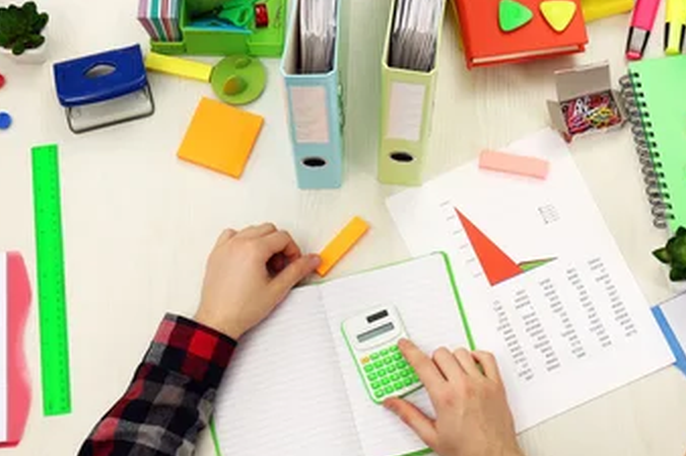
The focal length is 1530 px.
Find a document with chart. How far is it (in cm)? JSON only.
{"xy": [536, 280], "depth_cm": 169.1}
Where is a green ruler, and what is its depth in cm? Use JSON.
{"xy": [51, 282], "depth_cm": 167.4}
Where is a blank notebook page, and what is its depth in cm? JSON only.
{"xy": [421, 325], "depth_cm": 166.7}
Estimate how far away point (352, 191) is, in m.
1.723
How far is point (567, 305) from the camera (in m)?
1.683
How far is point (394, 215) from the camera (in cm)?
171.2
